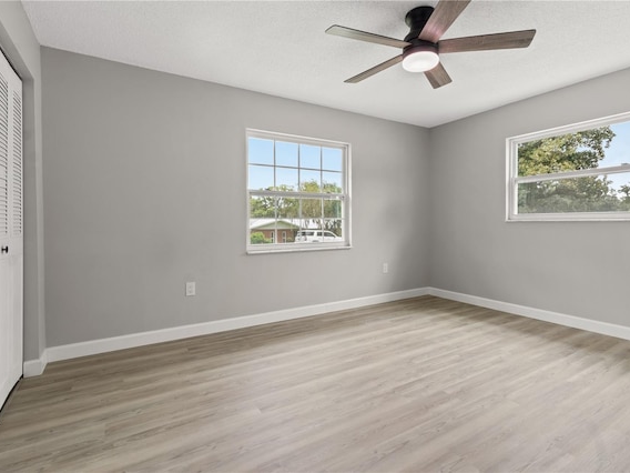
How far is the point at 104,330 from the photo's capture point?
299 centimetres

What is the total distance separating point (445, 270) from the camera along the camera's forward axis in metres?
4.93

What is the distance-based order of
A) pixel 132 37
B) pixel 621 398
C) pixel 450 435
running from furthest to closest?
pixel 132 37 > pixel 621 398 > pixel 450 435

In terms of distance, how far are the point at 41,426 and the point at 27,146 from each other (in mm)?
1872

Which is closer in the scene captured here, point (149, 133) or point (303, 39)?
point (303, 39)

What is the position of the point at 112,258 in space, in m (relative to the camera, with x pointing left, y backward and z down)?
(1.74, -3.01, 0.19)

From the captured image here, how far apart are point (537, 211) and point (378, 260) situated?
195 cm

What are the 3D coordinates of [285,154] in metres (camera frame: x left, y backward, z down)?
(0.34, -3.98, -0.94)

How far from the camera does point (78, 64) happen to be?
2876 mm

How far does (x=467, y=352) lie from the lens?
9.41 feet

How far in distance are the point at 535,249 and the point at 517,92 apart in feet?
5.72

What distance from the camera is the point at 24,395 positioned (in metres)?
2.23

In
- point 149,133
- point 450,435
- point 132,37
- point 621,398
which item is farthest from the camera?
point 149,133

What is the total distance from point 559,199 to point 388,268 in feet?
7.00

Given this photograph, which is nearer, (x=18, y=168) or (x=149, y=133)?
(x=18, y=168)

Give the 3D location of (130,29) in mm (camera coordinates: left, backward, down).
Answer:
(1343, -2541, -1507)

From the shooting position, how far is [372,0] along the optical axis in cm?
218

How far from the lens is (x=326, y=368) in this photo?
8.55ft

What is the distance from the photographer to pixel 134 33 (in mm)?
2594

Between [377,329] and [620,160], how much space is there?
2.86 m

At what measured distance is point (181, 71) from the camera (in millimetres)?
3207

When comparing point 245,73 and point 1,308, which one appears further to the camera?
point 245,73

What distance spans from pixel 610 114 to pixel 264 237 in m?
3.63
